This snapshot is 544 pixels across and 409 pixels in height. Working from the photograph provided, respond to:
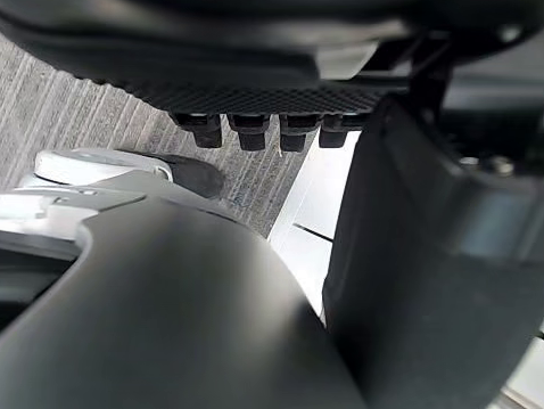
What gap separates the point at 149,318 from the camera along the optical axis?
0.06m

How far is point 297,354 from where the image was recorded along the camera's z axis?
0.207 feet

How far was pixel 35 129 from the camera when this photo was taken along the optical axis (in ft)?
1.74

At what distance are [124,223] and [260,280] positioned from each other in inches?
1.46

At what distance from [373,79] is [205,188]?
557 millimetres

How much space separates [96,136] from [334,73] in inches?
22.92

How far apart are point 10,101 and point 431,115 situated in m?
0.65

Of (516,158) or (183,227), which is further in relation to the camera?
(183,227)

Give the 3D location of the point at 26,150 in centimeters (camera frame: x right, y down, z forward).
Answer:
(-38.8, -8.4, 53.1)

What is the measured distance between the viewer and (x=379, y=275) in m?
0.06

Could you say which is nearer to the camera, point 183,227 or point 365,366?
point 365,366

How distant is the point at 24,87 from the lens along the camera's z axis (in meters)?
0.52

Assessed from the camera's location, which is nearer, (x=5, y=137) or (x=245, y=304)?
(x=245, y=304)

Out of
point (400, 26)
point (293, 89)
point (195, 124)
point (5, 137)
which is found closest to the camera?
point (400, 26)

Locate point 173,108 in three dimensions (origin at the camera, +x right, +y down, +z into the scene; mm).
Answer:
(-25, -25, 88)

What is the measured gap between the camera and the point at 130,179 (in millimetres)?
136

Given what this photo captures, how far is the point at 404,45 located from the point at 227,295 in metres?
0.05

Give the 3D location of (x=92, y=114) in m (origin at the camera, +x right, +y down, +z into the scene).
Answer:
(-0.291, -0.146, 0.547)

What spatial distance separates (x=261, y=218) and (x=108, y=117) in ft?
1.02

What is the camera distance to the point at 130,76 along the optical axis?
0.210ft

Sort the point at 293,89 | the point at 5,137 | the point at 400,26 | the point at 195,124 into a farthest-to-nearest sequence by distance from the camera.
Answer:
the point at 5,137 > the point at 195,124 > the point at 293,89 > the point at 400,26

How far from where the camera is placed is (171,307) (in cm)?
6.2

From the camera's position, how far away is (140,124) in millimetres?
566
